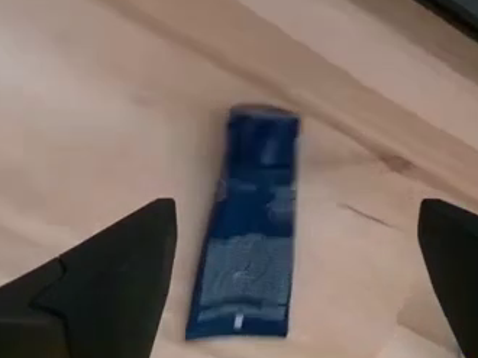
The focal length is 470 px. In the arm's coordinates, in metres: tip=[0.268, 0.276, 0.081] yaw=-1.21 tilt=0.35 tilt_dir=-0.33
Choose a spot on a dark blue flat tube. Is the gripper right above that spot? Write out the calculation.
Dark blue flat tube: at (248, 222)
Going straight down, the gripper lands at: (246, 180)
Gap right in the picture ≈ 0.002 m
Gap up in the picture ≈ -0.018 m
Picture right, in the arm's axes = (cos(yaw), sin(yaw)) = (cos(-1.21), sin(-1.21)) = (0.353, -0.936)
Picture up, in the arm's axes = (-sin(yaw), cos(yaw)) = (0.936, 0.353)
Move = gap right * picture right + gap up * picture up = 0.002 * (0.353, -0.936) + (-0.018) * (0.936, 0.353) = (-0.016, -0.008) m
Goal = tip + move = (0.268, 0.276) + (-0.016, -0.008) = (0.252, 0.268) m
Distance to move = sqrt((-0.016)^2 + (-0.008)^2) = 0.018 m
Lined up (within 0.02 m)? 0.018 < 0.02, so yes
